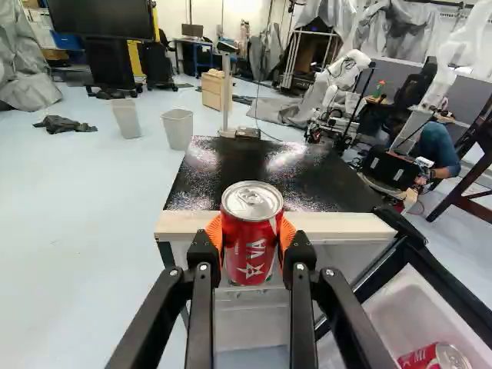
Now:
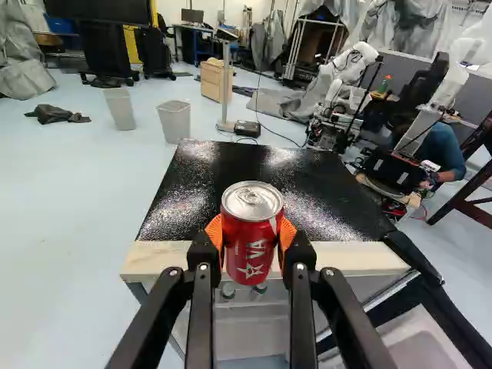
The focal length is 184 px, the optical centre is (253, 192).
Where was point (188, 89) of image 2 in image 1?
[190, 99]
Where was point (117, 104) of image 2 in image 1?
[123, 113]
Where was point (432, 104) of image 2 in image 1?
[423, 105]
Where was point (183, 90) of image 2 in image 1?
[185, 100]
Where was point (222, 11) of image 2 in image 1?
[220, 26]
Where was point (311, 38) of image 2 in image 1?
[307, 48]
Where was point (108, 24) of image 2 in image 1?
[113, 40]
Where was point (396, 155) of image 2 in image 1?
[391, 153]
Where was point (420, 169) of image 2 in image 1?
[415, 165]
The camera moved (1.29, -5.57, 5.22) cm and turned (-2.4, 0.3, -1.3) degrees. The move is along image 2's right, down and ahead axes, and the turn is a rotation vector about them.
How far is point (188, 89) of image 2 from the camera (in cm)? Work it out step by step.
Same point in image 1: (190, 99)
Lens distortion: small
Without the rotation = (190, 99) rotated by (2.4, -0.3, 1.3) degrees = (190, 87)
Disparity in x = 190 - 188 = 2 px, too small to triangulate
Depth by eye ≈ 377.0 cm
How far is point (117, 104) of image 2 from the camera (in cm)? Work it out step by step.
Same point in image 1: (123, 113)
Lens distortion: small
Without the rotation = (123, 113) rotated by (2.4, -0.3, 1.3) degrees = (121, 100)
Disparity in x = 121 - 117 = 4 px, too small to triangulate
Depth by eye ≈ 190.1 cm
